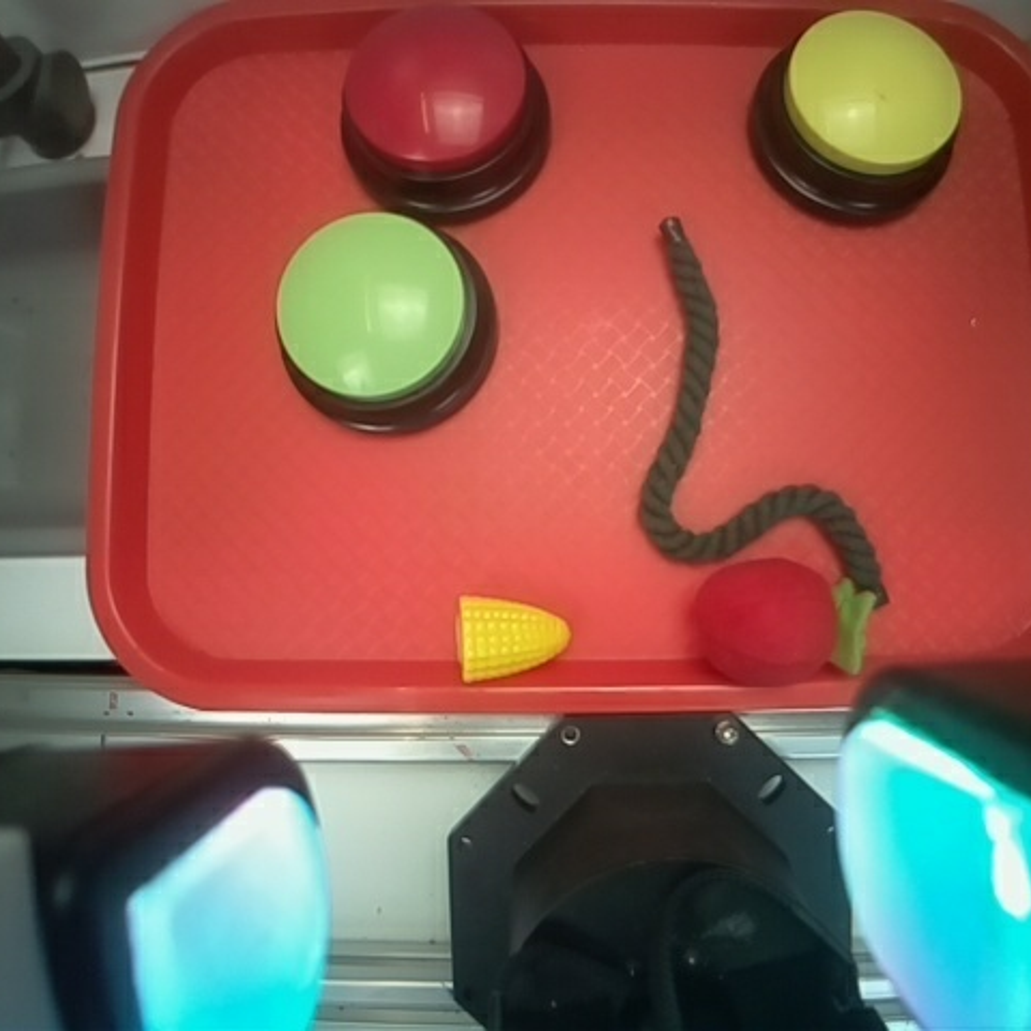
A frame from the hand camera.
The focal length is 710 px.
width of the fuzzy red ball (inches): 2
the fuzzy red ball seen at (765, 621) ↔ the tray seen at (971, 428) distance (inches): 5
